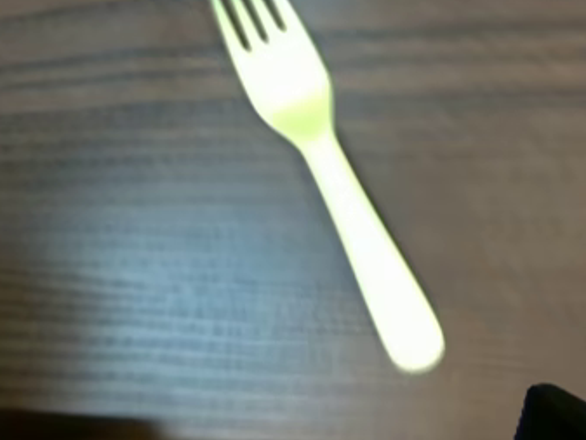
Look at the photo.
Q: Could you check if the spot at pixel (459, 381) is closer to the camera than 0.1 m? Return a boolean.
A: false
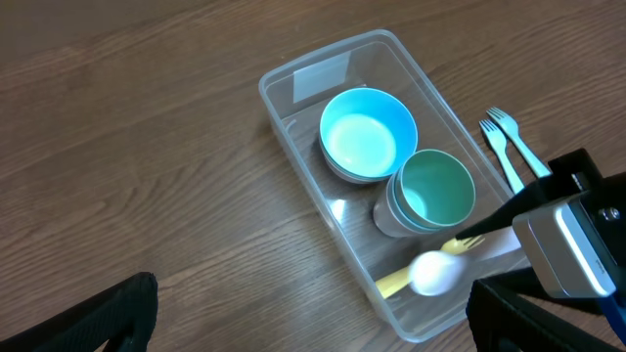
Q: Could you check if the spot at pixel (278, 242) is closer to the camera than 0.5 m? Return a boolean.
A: true
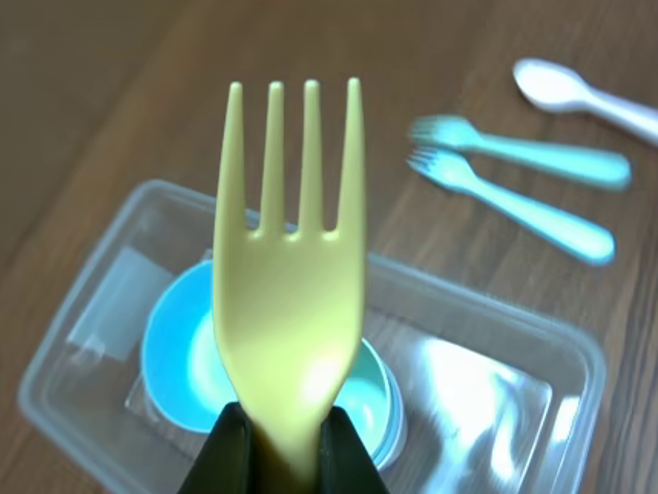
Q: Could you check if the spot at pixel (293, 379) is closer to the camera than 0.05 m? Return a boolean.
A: false
